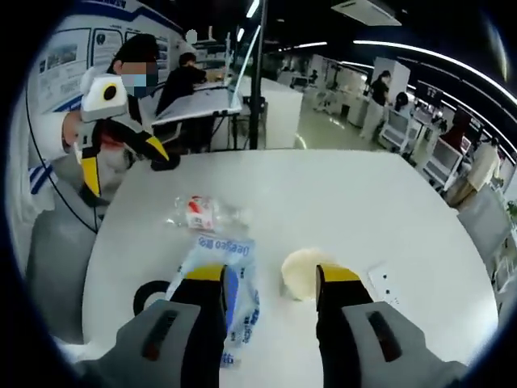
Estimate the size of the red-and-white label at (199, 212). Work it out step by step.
Actual size ≈ 5.6 cm
Opposite edges: (199, 196), (199, 228)
Size in the image = 228 - 196 = 32 px
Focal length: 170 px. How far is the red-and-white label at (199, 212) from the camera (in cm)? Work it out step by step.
Distance = focal length × actual size / size in the image = 170 × 5.6 / 32 = 29.7 cm
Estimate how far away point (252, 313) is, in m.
0.19
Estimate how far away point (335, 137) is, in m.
2.74
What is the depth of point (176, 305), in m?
0.06
